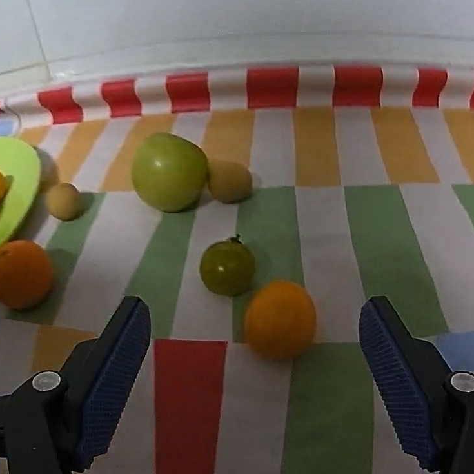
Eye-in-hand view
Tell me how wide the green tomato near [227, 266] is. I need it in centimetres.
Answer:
Maybe 2.8 cm.
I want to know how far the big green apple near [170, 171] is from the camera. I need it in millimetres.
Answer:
Somewhere near 229 mm.
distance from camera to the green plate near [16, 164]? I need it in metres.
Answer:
Close to 0.289 m.
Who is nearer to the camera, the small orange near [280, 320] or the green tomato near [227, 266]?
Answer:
It's the small orange.
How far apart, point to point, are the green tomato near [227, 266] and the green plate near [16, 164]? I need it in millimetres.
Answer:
About 219 mm apart.
